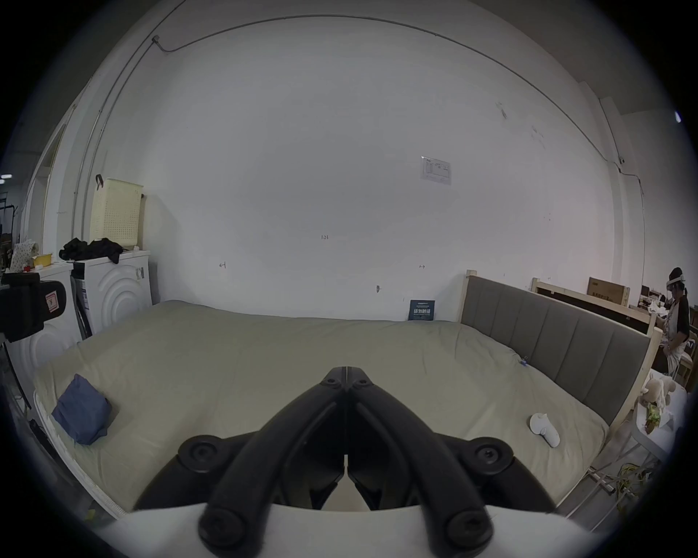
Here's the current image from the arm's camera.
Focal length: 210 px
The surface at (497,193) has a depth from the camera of 1188 mm.
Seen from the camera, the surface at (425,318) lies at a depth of 1291 mm.
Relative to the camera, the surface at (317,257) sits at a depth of 1182 mm.
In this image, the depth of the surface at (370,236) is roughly 1185 mm.
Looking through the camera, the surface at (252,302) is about 1190 mm away.
